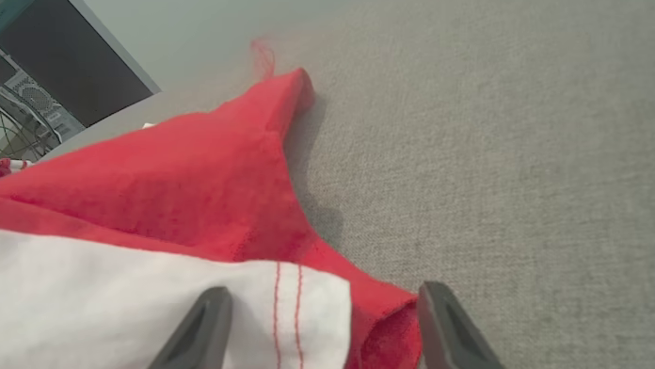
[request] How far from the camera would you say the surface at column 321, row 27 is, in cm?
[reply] 31.8 centimeters.
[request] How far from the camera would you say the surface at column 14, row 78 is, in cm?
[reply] 123.1 centimeters.
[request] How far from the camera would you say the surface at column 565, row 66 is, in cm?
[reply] 16.5 centimeters.
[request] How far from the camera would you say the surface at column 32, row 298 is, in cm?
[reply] 10.5 centimeters.
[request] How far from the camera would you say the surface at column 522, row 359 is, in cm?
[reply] 10.2 centimeters.
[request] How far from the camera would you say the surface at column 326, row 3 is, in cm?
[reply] 66.4 centimeters.
